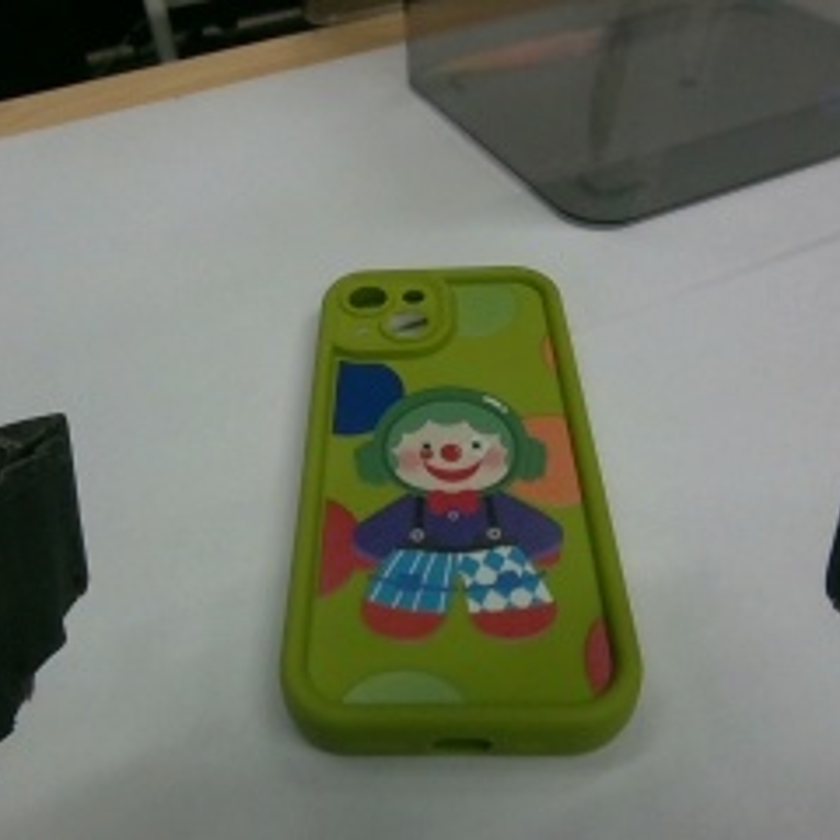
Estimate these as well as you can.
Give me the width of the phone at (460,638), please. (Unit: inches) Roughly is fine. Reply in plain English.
3 inches wide.

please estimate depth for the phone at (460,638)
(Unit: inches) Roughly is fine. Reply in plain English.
Its depth is about 6 inches.

